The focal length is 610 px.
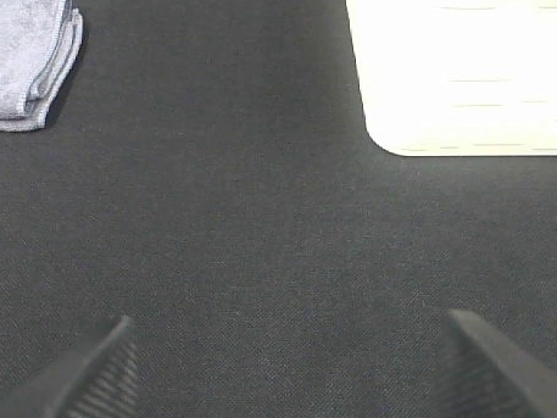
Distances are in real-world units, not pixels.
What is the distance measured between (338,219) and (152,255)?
133 millimetres

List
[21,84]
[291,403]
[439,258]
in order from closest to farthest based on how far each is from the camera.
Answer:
[291,403]
[439,258]
[21,84]

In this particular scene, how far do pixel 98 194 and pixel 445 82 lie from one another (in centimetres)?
26.0

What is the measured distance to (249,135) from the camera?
0.489 meters

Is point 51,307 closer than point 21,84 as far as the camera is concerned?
Yes

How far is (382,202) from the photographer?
0.449m

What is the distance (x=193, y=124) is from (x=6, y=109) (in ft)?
0.469

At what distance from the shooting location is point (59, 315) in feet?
1.283

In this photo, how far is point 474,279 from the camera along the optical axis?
410 millimetres

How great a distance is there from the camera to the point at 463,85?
1.354 feet

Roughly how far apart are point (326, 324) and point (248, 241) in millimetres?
82

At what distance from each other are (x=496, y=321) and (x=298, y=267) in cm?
13.2

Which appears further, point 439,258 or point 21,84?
point 21,84

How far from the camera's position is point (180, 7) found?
0.592 m

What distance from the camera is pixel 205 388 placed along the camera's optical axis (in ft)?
1.191

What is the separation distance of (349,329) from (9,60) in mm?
364

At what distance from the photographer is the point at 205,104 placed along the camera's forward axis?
1.677 ft

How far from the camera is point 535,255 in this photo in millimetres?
422

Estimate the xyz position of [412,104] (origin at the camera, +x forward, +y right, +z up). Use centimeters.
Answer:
(42.9, 9.5, 7.4)

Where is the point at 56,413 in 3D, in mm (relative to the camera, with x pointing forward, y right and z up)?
(83, -30, -27)

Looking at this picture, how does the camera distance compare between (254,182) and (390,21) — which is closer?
(390,21)

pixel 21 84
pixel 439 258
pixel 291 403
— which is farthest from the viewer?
pixel 21 84

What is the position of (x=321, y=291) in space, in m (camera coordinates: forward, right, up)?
(0.402, 0.028, -0.055)
